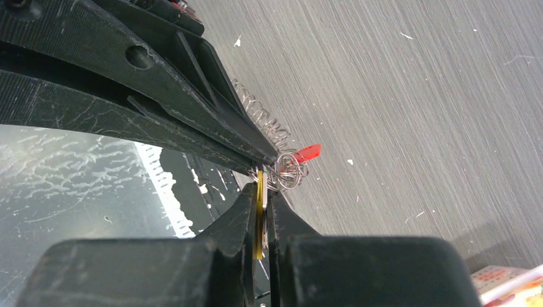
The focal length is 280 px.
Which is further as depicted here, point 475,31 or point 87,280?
point 475,31

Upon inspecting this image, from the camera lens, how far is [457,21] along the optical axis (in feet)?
1.58

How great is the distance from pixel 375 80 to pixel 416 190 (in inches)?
8.06

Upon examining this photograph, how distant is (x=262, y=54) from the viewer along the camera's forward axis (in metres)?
0.47

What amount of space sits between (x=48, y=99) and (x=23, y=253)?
526 mm

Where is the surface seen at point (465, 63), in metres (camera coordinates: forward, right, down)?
(0.483, 0.348, -0.165)

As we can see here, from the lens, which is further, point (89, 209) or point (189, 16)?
point (89, 209)

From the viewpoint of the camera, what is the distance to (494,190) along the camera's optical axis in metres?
0.48

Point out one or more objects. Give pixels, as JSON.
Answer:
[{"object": "keyring", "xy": [289, 171]}]

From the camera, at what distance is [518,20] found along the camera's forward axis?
486 millimetres

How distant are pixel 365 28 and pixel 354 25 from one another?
0.02 metres

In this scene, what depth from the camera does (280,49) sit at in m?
0.47

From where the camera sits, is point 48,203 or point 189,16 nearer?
point 189,16

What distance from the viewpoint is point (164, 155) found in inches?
18.28

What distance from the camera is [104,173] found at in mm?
461

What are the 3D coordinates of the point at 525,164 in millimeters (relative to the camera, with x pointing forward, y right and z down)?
(486, 456, 13)

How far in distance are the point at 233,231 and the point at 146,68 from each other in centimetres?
6.8
